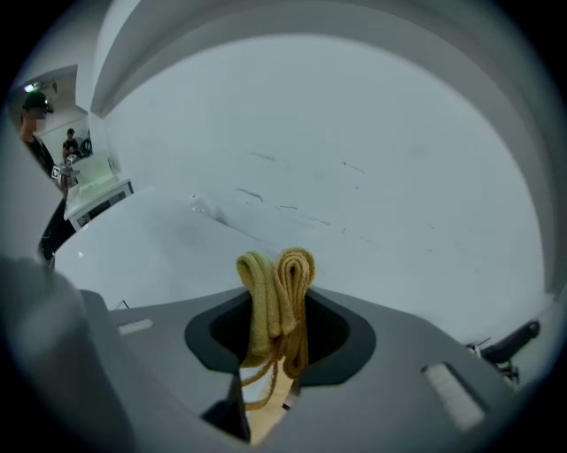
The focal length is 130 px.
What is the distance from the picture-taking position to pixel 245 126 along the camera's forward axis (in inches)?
9.07

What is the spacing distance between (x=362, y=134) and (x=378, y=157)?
1.85 inches

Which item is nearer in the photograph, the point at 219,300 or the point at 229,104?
the point at 219,300

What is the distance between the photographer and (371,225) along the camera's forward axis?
24.4 centimetres

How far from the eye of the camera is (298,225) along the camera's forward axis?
12.32 inches

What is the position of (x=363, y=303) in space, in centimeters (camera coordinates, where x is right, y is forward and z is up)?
(4.8, 6.6, -4.8)

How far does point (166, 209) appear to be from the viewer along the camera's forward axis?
8.32 inches

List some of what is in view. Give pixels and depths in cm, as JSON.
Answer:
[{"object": "cloth", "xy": [276, 287], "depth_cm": 8.3}]

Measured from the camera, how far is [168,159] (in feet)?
1.21

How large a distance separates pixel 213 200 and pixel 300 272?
38.3cm

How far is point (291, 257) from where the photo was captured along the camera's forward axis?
0.09 metres

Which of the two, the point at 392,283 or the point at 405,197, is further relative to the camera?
the point at 392,283

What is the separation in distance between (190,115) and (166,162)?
0.23 meters

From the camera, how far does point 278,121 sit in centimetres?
20.7

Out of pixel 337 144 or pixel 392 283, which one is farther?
pixel 392 283

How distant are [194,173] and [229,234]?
298 mm

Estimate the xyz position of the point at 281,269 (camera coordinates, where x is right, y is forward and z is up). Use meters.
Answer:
(-0.001, 0.087, -0.031)

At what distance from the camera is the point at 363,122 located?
0.16 m
